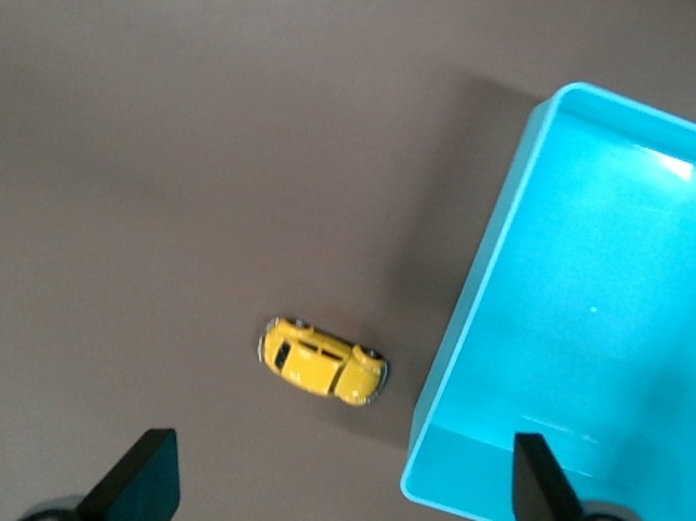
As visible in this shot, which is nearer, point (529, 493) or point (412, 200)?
point (529, 493)

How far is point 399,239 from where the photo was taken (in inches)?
19.13

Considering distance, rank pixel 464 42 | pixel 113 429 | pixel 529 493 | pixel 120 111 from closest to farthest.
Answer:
pixel 529 493 < pixel 464 42 < pixel 120 111 < pixel 113 429

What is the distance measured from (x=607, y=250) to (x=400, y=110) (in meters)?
0.210

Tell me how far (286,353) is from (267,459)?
0.405 ft

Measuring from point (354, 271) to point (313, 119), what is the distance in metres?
0.133

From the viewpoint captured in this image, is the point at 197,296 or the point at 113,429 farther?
the point at 113,429

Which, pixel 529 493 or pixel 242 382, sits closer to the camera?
pixel 529 493

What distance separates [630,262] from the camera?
469 millimetres

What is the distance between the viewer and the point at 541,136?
347 mm

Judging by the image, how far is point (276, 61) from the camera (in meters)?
0.460

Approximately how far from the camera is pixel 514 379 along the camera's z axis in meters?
0.505

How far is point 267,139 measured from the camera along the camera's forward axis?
0.476 m

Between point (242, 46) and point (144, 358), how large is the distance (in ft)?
0.950

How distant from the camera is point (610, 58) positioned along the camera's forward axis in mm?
433

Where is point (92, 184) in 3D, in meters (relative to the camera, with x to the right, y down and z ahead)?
(-0.217, -0.065, 0.501)

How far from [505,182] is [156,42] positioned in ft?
0.995

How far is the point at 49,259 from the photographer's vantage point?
52.1cm

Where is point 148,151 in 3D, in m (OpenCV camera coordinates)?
(-0.166, -0.092, 0.489)

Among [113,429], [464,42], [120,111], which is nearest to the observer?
[464,42]

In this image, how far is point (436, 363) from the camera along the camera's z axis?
0.486 meters

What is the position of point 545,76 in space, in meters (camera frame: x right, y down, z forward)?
(0.158, -0.147, 0.441)

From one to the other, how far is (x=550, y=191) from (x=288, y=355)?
25.9cm
